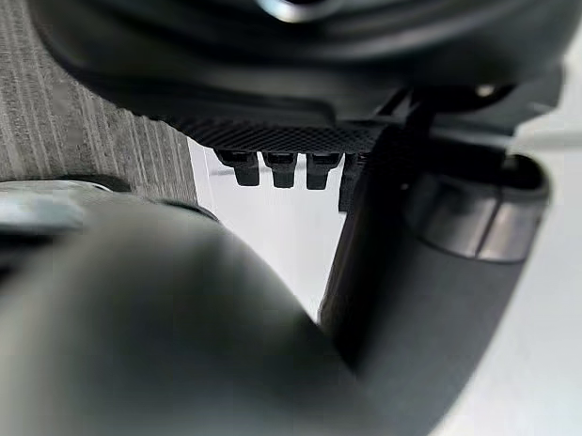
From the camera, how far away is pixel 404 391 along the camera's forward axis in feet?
0.18

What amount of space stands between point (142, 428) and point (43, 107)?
61.9 cm

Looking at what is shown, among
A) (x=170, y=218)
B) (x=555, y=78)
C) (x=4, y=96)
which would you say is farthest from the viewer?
(x=4, y=96)

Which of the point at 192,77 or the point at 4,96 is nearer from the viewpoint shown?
the point at 192,77

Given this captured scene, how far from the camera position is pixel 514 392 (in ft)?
0.78

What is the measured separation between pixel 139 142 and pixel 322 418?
621 mm

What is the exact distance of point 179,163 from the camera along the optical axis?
1.993 ft

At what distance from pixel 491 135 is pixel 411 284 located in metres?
0.03

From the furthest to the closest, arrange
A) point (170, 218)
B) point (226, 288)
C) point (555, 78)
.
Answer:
1. point (170, 218)
2. point (226, 288)
3. point (555, 78)

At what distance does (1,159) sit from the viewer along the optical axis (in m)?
0.46

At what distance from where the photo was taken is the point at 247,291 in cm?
7.2

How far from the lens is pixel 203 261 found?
7.9 cm

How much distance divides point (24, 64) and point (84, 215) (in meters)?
0.57

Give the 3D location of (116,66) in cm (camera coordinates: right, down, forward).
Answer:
(-2.8, -2.4, 4.7)

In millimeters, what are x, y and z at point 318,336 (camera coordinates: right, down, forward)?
(7, 28, 64)

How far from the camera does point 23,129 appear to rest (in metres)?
0.47

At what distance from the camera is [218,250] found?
0.09 m

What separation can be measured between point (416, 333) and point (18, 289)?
0.09m

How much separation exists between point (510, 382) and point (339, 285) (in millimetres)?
302

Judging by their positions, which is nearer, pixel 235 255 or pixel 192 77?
pixel 192 77

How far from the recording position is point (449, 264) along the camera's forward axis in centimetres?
4.7

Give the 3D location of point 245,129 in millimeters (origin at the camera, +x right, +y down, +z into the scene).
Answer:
(-12, -24, 77)
